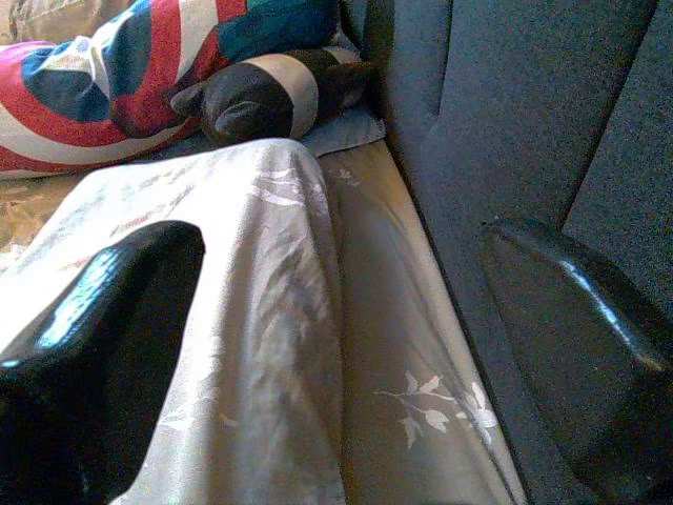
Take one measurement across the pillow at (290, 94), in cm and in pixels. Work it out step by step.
Real size ≈ 32.2 cm
Endpoints: (172, 106), (364, 87)
Apparent size = sqrt((364 - 172)^2 + (106 - 87)^2) = 193 px
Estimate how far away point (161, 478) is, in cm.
24.2
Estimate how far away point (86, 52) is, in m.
0.650
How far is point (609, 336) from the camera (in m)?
0.062
